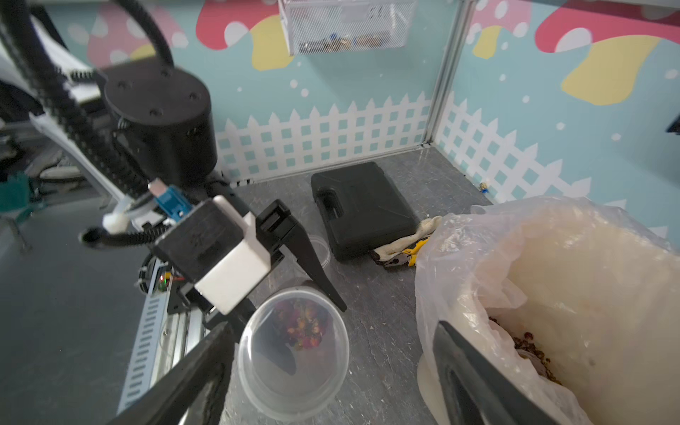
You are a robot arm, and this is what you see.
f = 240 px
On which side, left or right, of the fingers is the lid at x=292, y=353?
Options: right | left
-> left
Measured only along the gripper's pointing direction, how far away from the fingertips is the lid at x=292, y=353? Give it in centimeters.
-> 1.1 cm.
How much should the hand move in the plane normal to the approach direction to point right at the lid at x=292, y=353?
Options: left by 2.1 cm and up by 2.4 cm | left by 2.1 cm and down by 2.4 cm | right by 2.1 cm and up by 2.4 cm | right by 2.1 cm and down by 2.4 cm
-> left by 2.1 cm and down by 2.4 cm
